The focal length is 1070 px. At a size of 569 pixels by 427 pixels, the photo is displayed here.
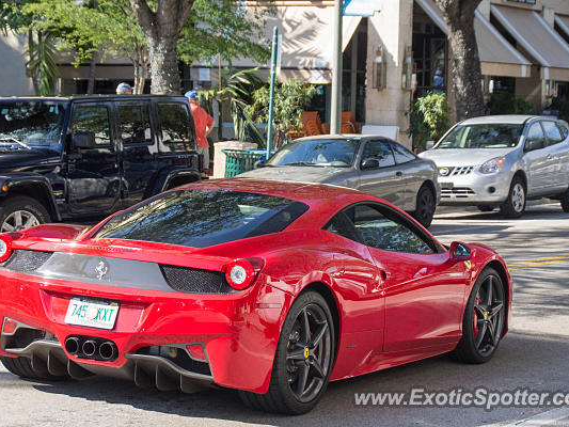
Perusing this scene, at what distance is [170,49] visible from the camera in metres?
19.5

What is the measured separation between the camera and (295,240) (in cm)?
615

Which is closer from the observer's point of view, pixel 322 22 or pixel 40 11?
pixel 40 11

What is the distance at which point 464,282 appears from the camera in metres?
7.50

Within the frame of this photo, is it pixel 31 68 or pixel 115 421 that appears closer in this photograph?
pixel 115 421

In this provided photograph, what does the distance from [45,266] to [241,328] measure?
1.28 meters

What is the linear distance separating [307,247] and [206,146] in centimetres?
1243

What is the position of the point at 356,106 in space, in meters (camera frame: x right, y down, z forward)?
(2.26, -3.39, 33.85)

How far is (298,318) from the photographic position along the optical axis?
5970mm

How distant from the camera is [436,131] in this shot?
2996cm

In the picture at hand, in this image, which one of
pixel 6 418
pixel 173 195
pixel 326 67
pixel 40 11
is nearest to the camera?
pixel 6 418

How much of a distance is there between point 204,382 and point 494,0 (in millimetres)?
31953

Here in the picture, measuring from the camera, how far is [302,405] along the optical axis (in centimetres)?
596

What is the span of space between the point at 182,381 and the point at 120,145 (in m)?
7.82

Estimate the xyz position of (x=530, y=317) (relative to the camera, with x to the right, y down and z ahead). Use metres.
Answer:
(2.20, 0.93, 9.60)

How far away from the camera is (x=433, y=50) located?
34.6 meters

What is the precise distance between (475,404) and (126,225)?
2.39 meters

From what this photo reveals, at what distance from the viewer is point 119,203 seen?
13136mm

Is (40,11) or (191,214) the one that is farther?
(40,11)

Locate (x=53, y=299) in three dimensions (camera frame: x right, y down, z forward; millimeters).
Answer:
(-1277, 476, 5900)

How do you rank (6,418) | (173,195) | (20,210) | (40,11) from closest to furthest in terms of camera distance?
1. (6,418)
2. (173,195)
3. (20,210)
4. (40,11)

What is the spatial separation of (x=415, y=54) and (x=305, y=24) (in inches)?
209

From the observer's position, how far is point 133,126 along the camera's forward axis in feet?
44.2
